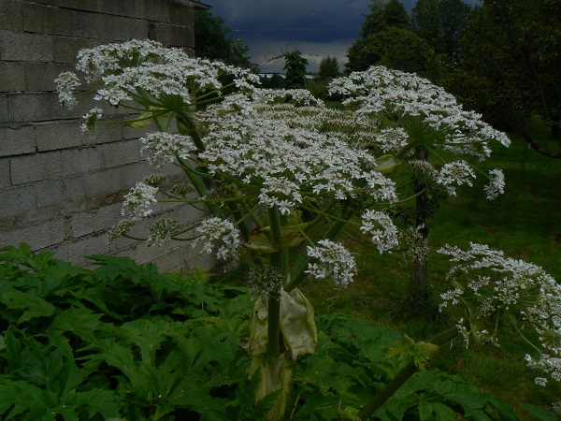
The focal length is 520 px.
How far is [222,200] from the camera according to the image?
2027 millimetres

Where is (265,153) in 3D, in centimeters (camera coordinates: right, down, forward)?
(-6, -23, 209)

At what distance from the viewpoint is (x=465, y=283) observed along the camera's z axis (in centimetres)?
820

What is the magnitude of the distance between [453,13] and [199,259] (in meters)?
39.0

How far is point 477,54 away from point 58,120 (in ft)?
33.9

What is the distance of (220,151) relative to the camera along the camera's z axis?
6.98 feet

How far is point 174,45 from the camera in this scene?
6.95 m

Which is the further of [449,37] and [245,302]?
[449,37]

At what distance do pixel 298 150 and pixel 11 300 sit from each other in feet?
6.69

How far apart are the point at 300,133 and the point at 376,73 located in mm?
781

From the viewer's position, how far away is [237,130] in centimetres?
227

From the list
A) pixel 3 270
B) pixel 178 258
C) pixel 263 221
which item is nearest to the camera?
pixel 263 221

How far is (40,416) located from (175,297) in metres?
1.59

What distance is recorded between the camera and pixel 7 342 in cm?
256

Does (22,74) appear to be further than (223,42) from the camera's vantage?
No

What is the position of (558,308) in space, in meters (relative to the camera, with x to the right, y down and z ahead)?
(1.15, 0.40, 2.14)

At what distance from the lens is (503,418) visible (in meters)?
2.66

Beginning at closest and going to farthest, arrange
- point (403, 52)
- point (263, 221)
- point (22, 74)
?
1. point (263, 221)
2. point (22, 74)
3. point (403, 52)

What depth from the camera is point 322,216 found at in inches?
86.7

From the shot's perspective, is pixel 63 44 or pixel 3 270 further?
pixel 63 44

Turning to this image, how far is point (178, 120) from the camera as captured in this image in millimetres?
2582

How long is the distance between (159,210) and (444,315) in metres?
4.02

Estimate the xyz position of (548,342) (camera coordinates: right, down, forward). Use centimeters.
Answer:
(119, 59, 229)
